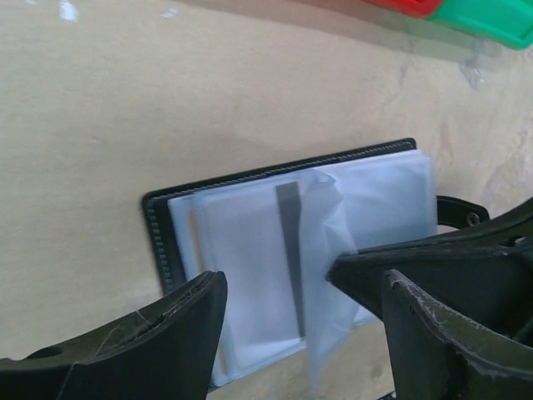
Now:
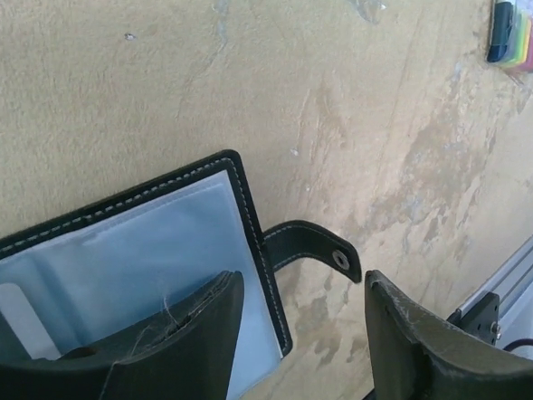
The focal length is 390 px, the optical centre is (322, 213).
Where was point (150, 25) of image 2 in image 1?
[374, 75]
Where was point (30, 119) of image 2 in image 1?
[324, 111]
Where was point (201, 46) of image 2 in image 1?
[391, 89]
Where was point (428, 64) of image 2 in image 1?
[506, 121]
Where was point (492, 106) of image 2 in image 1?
out of view
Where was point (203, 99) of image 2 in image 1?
[388, 117]
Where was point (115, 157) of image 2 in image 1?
[348, 138]
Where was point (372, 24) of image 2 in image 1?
[474, 90]
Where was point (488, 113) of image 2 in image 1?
out of view
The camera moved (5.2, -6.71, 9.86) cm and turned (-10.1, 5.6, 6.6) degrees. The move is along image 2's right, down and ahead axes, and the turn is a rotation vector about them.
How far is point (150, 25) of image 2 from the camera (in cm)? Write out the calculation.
Same point in image 1: (374, 75)
Lens distortion: small
Without the rotation = (374, 75) rotated by (10.1, -5.6, -6.6) degrees = (317, -10)
Parallax in x = 317 − 150 = 167 px
Pixels from centre = 317 − 322 = -5 px
Depth = (focal length × move right − pixels from centre × move ahead) ÷ parallax = (390 × 5.2 − (-5) × 9.86) ÷ 167 = (2028 − (-49.3)) ÷ 167 = 2077.3 ÷ 167 = 12.4 cm
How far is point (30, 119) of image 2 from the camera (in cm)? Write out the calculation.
Same point in image 1: (324, 111)
Lens distortion: small
Without the rotation = (324, 111) rotated by (10.1, -5.6, -6.6) degrees = (268, 35)
Parallax in x = 268 − 30 = 238 px
Pixels from centre = 268 − 322 = -54 px
Depth = (focal length × move right − pixels from centre × move ahead) ÷ parallax = (390 × 5.2 − (-54) × 9.86) ÷ 238 = (2028 − (-532.44)) ÷ 238 = 2560.44 ÷ 238 = 10.8 cm
